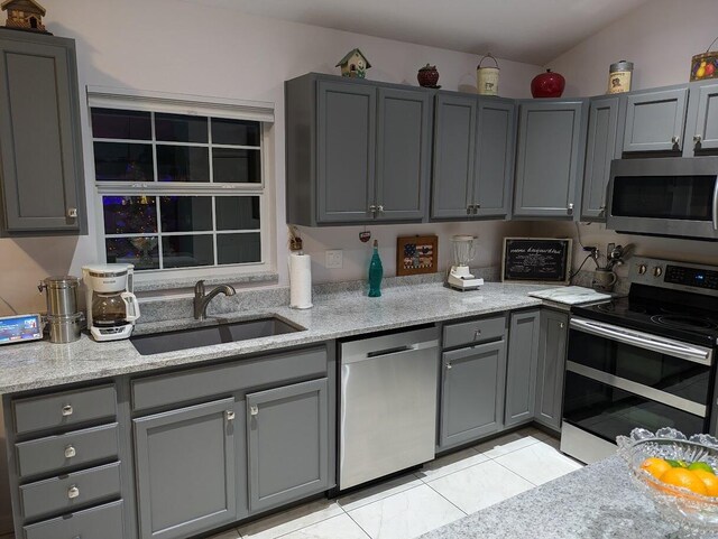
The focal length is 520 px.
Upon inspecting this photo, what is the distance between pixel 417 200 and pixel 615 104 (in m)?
1.34

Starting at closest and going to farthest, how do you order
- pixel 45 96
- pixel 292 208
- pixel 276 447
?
pixel 45 96
pixel 276 447
pixel 292 208

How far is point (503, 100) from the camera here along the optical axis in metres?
3.34

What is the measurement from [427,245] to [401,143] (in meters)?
0.85

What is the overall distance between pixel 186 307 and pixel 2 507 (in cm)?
121

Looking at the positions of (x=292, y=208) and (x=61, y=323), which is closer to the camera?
(x=61, y=323)

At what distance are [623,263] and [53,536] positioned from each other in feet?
11.3

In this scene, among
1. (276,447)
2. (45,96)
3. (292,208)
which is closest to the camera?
(45,96)

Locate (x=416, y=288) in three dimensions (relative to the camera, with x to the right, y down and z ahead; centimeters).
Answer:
(39, 13, 353)

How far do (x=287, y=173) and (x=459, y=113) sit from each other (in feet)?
3.66

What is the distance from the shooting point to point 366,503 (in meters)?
2.69

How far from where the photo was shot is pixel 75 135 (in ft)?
6.98

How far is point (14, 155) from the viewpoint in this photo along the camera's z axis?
2.02m

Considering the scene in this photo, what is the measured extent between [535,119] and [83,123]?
264 centimetres

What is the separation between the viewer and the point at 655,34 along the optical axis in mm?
3217

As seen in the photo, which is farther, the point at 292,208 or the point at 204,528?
the point at 292,208

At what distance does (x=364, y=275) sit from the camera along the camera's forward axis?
132 inches

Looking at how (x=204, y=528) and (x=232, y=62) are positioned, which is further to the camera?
(x=232, y=62)

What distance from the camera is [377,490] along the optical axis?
281cm

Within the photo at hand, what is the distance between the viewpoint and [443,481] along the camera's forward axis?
2.91m

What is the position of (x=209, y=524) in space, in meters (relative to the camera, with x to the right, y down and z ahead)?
(-0.67, 1.14, 2.31)

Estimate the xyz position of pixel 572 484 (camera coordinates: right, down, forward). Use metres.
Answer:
(0.54, 0.54, 1.30)

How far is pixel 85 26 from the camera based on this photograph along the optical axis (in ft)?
7.73
